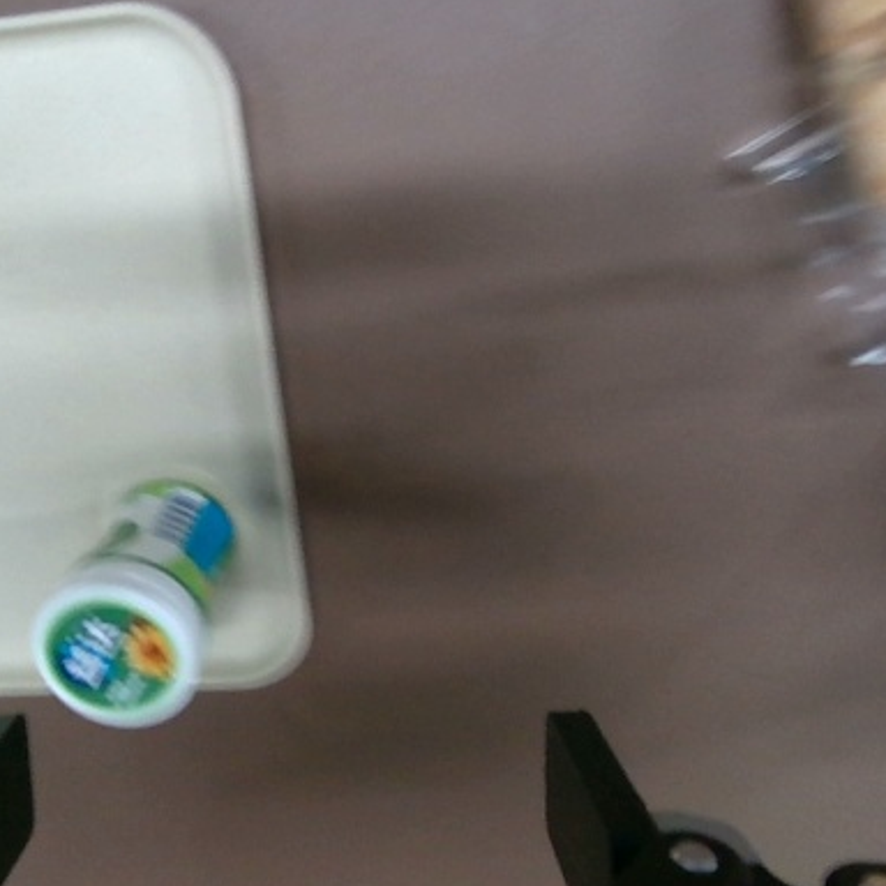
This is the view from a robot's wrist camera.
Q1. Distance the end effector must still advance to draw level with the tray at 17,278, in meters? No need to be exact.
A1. Looks like 0.18 meters.

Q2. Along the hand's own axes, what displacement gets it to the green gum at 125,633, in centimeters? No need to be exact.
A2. Shift 6 centimeters to the left, 3 centimeters down and 12 centimeters forward.

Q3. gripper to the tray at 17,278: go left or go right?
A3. Left, I think.

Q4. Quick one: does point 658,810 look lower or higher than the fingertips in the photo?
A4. In the photo, point 658,810 appears lower than the fingertips.

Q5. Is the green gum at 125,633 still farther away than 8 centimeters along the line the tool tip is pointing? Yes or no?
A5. Yes

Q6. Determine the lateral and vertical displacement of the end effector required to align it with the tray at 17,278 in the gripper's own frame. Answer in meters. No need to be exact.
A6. To line the gripper up with the tray at 17,278 in its own frame, it should move 0.11 meters to the left and 0.08 meters up.

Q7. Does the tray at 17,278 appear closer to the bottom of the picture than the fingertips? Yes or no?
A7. No.

